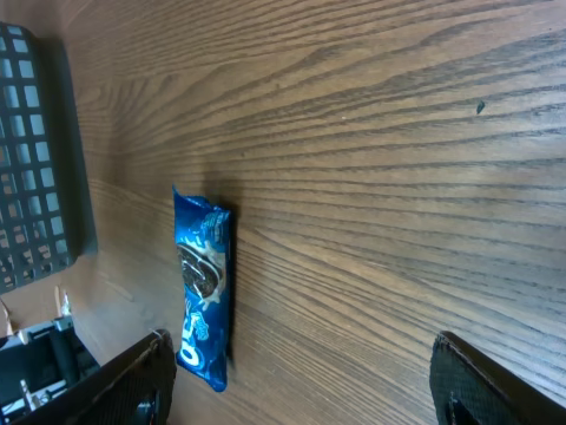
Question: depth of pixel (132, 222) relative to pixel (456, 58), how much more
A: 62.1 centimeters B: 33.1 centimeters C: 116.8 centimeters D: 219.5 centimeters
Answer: B

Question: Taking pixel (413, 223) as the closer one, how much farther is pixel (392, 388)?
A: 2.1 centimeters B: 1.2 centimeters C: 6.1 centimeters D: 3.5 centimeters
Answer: D

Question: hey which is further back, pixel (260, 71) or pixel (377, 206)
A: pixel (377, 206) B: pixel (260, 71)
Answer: B

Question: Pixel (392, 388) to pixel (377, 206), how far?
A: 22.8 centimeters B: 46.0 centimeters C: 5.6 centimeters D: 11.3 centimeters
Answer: D

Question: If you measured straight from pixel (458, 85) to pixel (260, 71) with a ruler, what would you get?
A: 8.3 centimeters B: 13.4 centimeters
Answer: B

